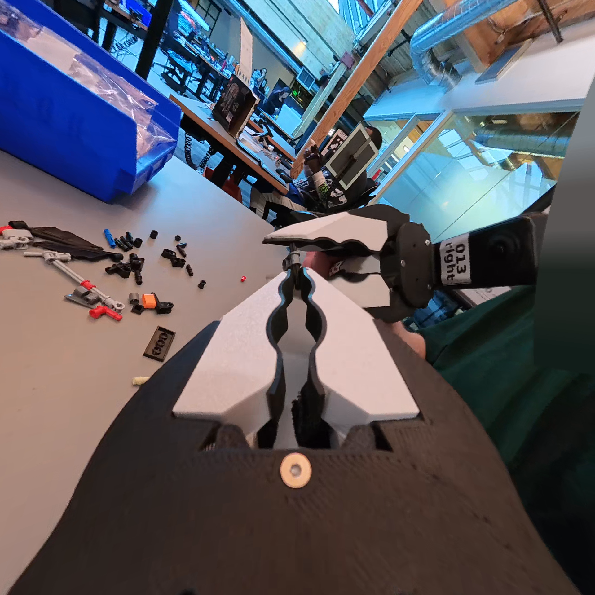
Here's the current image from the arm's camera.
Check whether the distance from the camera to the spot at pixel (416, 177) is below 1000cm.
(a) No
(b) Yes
b
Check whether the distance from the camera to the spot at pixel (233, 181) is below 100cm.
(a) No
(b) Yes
a
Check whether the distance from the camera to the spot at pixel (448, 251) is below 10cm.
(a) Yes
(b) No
b
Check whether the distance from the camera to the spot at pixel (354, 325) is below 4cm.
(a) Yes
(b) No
b
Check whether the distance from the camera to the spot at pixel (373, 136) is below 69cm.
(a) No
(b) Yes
a
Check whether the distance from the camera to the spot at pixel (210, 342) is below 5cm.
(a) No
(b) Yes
a
